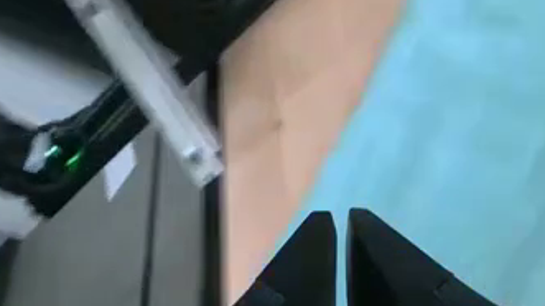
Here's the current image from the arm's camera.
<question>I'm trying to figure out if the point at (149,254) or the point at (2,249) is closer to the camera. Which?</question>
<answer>It looks like the point at (149,254) is nearer.</answer>
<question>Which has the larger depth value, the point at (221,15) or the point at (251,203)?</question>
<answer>That would be the point at (221,15).</answer>
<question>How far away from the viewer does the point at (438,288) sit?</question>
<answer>2.7 inches, roughly.</answer>
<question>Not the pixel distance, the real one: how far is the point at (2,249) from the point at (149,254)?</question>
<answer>It comes to 74.2 inches.</answer>
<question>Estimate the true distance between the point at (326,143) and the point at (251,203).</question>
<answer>2.0 inches or so.</answer>
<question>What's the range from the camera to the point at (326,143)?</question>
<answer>9.1 inches from the camera.</answer>
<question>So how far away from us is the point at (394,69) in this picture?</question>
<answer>Roughly 8.6 inches.</answer>
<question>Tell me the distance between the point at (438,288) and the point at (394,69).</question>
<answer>About 6.3 inches apart.</answer>
